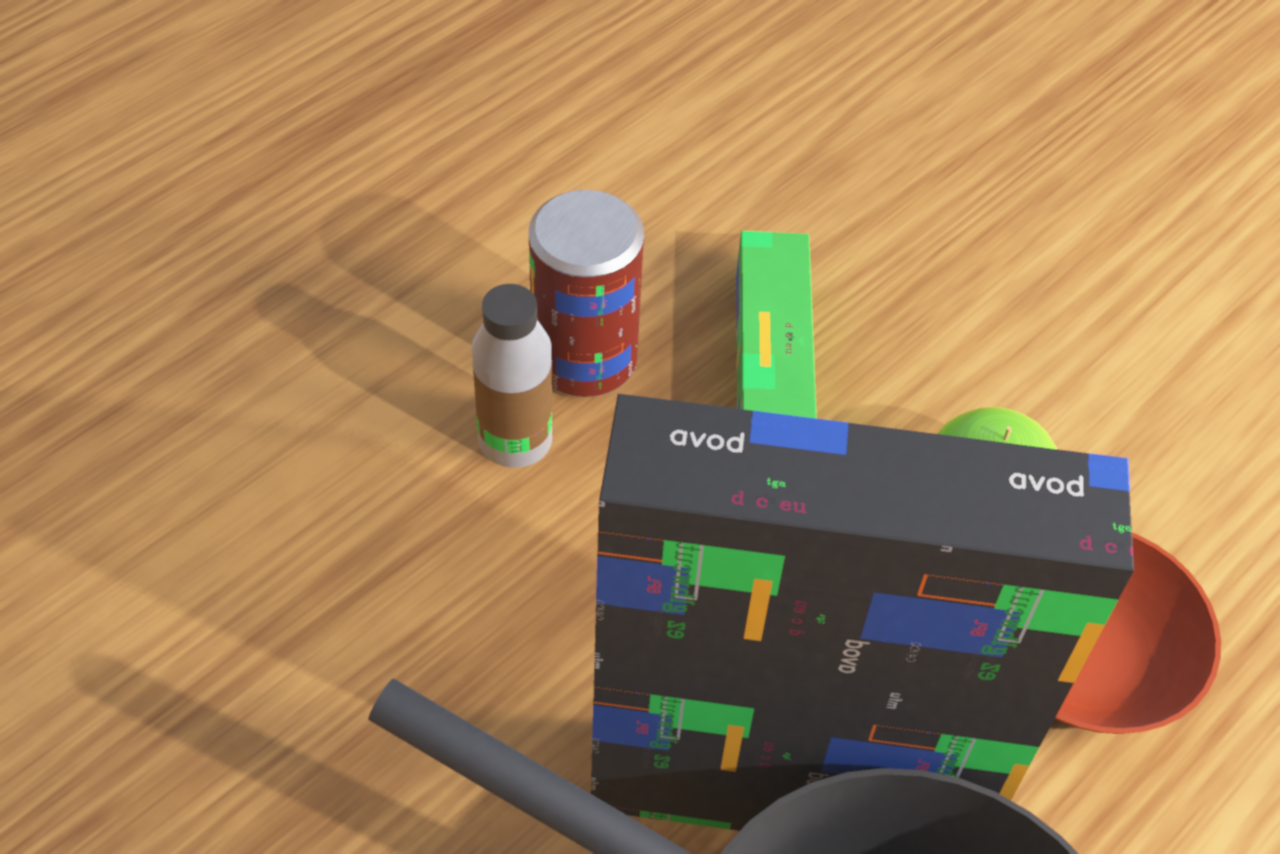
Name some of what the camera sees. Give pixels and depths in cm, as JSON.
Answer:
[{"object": "can", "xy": [588, 288], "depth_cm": 94.2}, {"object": "box", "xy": [835, 604], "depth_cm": 67.1}]

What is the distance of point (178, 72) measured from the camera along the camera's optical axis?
118.7cm

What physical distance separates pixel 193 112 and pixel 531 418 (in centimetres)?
38.5

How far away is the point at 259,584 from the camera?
3.100ft

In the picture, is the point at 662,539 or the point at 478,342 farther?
the point at 478,342

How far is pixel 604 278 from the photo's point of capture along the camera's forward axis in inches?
36.90

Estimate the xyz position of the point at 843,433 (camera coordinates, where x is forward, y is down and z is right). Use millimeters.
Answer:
(655, 3, 80)

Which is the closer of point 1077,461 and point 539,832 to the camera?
point 1077,461

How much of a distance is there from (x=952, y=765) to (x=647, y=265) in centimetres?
43.8

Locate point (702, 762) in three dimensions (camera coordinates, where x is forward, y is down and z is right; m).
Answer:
(0.807, 0.162, 0.030)

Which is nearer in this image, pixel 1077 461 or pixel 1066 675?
pixel 1077 461

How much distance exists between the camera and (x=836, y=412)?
40.57 inches

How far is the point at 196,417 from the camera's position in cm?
101.1

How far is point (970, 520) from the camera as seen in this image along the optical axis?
0.63 meters

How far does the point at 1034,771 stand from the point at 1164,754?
0.07 m

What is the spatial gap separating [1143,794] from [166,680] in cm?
53.0

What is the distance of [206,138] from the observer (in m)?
1.15

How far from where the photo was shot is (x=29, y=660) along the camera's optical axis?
2.992ft
